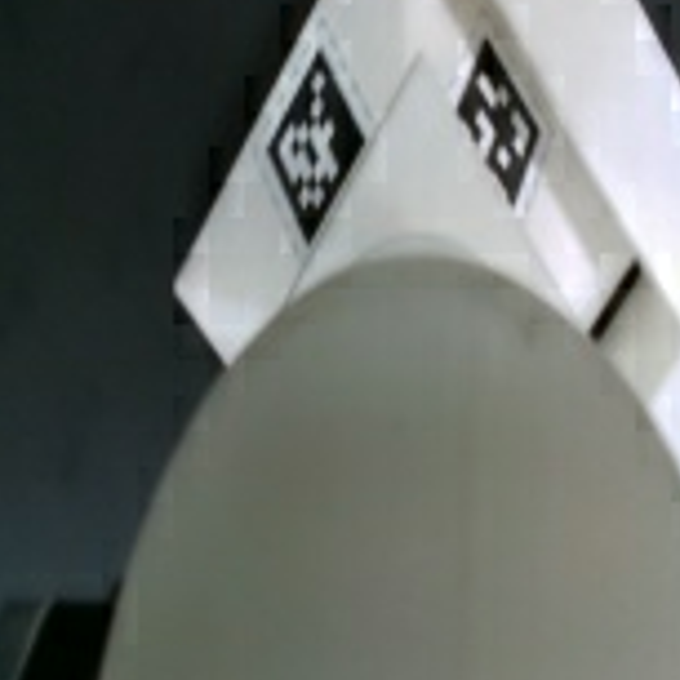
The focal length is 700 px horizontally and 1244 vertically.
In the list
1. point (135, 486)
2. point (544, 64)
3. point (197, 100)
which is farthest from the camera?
point (135, 486)

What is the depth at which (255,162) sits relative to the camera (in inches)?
6.96

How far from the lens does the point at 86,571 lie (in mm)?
214

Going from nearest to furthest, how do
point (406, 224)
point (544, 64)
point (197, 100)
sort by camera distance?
point (406, 224)
point (544, 64)
point (197, 100)

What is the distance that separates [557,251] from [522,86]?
25mm

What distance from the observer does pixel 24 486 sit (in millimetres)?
209

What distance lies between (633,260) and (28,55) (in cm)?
16.0

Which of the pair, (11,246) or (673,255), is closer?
(673,255)

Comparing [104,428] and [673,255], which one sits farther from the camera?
[104,428]

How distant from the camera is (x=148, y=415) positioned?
0.20 m

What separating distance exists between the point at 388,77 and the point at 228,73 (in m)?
0.05

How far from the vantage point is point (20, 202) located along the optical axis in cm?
19.2

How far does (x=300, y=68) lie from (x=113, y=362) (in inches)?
2.90

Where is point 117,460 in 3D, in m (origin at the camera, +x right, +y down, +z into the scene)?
(-0.064, 0.019, 0.207)

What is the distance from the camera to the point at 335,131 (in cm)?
16.6

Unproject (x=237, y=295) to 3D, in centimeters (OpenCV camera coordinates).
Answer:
(-2.6, -0.6, 17.8)

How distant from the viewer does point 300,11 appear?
0.18m

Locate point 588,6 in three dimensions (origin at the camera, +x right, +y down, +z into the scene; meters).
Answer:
(0.054, -0.041, 0.149)

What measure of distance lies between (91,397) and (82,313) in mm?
14

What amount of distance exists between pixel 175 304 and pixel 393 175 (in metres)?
0.09

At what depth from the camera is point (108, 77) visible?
7.28 inches

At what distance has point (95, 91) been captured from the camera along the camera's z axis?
7.30 inches
